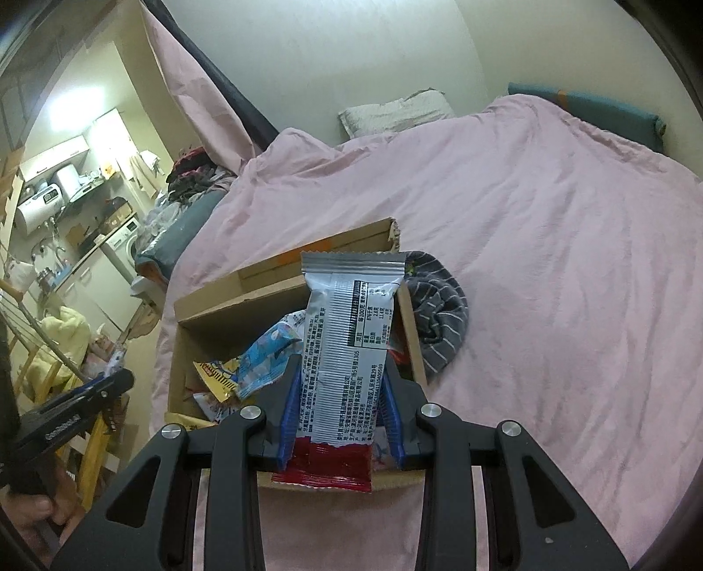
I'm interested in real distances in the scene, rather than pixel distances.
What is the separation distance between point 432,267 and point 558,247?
214mm

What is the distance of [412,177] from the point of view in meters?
0.66

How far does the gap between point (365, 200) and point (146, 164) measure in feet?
9.75

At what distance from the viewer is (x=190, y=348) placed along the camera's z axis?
310mm

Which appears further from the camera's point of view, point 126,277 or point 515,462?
point 126,277

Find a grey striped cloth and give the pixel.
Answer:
[439,316]

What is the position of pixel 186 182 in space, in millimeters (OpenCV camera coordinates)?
(-590, -420, 850)

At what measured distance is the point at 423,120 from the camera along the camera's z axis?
1.15 m

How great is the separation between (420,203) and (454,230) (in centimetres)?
13.7

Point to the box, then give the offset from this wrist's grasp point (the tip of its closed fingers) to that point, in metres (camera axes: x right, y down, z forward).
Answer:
(184,316), offset (-0.211, -0.004, 0.191)

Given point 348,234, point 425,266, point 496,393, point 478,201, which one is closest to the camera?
point 496,393

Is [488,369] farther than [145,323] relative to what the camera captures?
No

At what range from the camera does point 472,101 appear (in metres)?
1.20

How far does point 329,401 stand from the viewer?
0.10m

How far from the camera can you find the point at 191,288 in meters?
0.53

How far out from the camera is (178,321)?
0.30m

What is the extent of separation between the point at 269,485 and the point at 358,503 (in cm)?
9.1

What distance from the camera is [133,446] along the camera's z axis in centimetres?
96.2

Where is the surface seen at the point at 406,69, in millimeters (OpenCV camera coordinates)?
(376, -1280, 1131)
